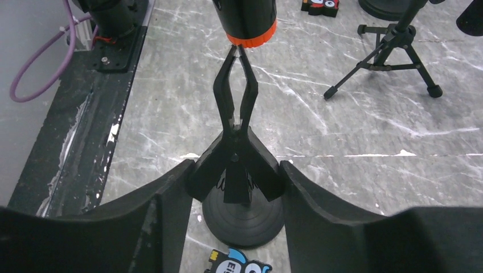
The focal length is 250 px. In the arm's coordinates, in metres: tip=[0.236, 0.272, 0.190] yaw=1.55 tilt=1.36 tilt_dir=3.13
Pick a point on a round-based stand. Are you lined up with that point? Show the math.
Round-based stand: pixel (245, 226)
Where the gripper would land if lowered straight down: (236, 166)
Gap right in the picture ≈ 0.002 m
Gap up in the picture ≈ -0.010 m
Picture right, in the arm's axes = (cos(yaw), sin(yaw)) = (cos(1.55), sin(1.55)) = (0.021, 1.000)
Picture up, in the arm's axes = (-sin(yaw), cos(yaw)) = (-1.000, 0.021)
Move = gap right × picture right + gap up × picture up = 0.002 × (0.021, 1.000) + (-0.010) × (-1.000, 0.021) = (0.010, 0.002) m
New position = tip + move = (0.236, 0.272) + (0.010, 0.002) = (0.246, 0.274) m
Length of the move = √(0.010² + 0.002²) = 0.010 m
Lined up (within 0.02 m)? 0.010 < 0.02, so yes
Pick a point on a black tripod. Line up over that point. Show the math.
Black tripod: pixel (400, 32)
Where the gripper would land if lowered straight down: (236, 166)
Gap right in the picture ≈ 0.212 m
Gap up in the picture ≈ 0.227 m
Picture right, in the arm's axes = (cos(yaw), sin(yaw)) = (cos(1.55), sin(1.55)) = (0.021, 1.000)
Picture up, in the arm's axes = (-sin(yaw), cos(yaw)) = (-1.000, 0.021)
Move = gap right × picture right + gap up × picture up = 0.212 × (0.021, 1.000) + 0.227 × (-1.000, 0.021) = (-0.223, 0.217) m
New position = tip + move = (0.236, 0.272) + (-0.223, 0.217) = (0.013, 0.489) m
Length of the move = √((-0.223)² + 0.217²) = 0.311 m
Lined up before moving (within 0.02 m)? 0.311 ≥ 0.02, so no
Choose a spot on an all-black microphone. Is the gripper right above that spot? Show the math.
All-black microphone: pixel (470, 19)
Where the gripper would land if lowered straight down: (236, 166)
Gap right in the picture ≈ 0.275 m
Gap up in the picture ≈ 0.211 m
Picture right, in the arm's axes = (cos(yaw), sin(yaw)) = (cos(1.55), sin(1.55)) = (0.021, 1.000)
Picture up, in the arm's axes = (-sin(yaw), cos(yaw)) = (-1.000, 0.021)
Move = gap right × picture right + gap up × picture up = 0.275 × (0.021, 1.000) + 0.211 × (-1.000, 0.021) = (-0.205, 0.279) m
New position = tip + move = (0.236, 0.272) + (-0.205, 0.279) = (0.031, 0.551) m
Length of the move = √((-0.205)² + 0.279²) = 0.346 m
Lined up (within 0.02 m)? 0.346 ≥ 0.02, so no
